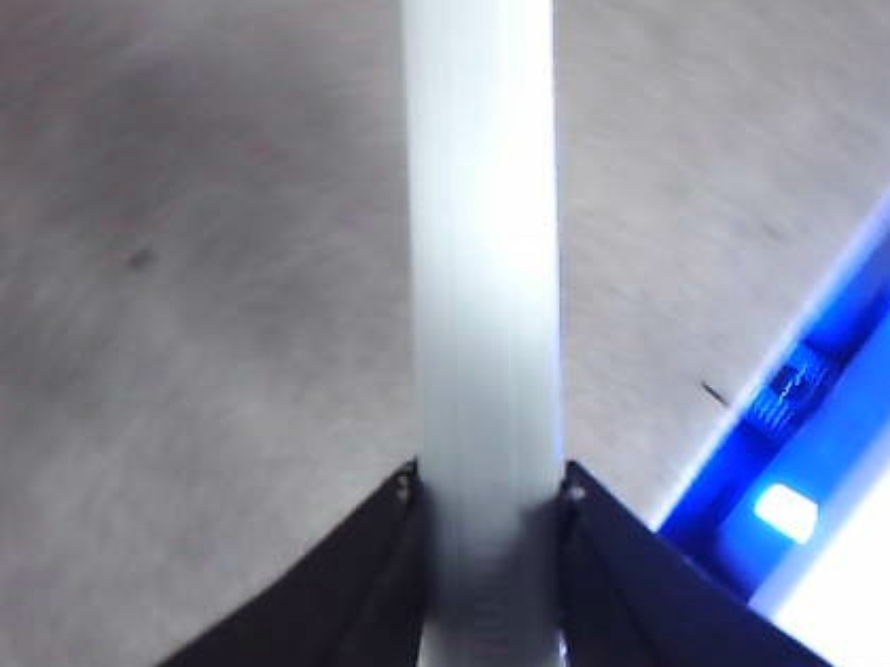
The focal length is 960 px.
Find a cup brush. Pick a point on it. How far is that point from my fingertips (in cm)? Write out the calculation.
Where the fingertips would meet: at (490, 496), depth ≈ 13.3 cm
Cup brush: at (477, 174), depth ≈ 11.3 cm
Forward = object depth − fingertip depth = 11.3 − 13.3 = -2.0 cm
Right of the fingertips ≈ -0.1 cm
Down from the fingertips ≈ -4.2 cm
Total distance = √(forward² + right² + down²) = √((-2.0)² + (-0.1)² + (-4.2)²) = 4.7 cm
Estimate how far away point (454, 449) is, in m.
0.116
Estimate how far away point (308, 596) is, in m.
0.093
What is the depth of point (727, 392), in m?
0.262
